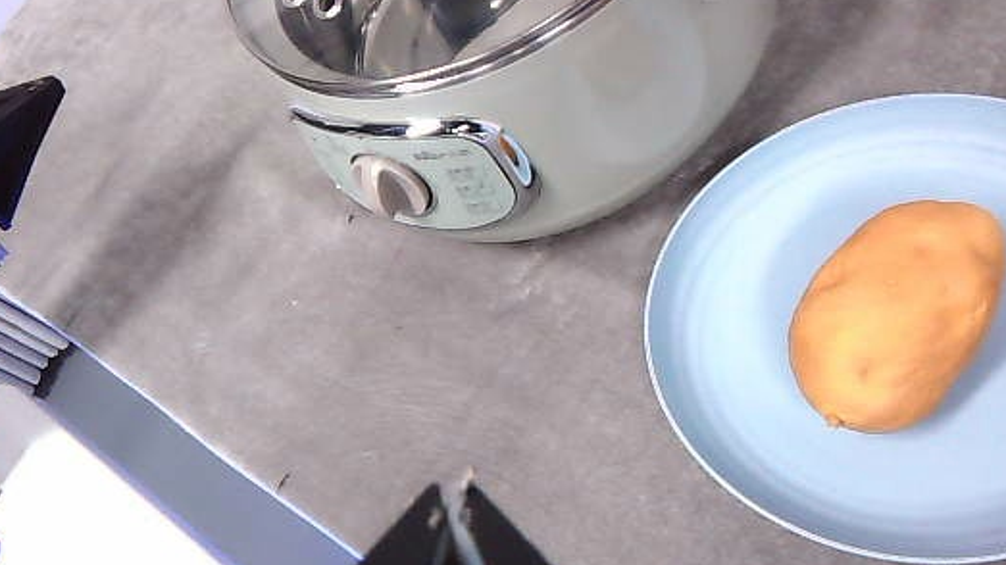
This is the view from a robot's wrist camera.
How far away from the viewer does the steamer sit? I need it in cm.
34.4 cm

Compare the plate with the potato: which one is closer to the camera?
the potato

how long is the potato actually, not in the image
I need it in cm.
9.5 cm

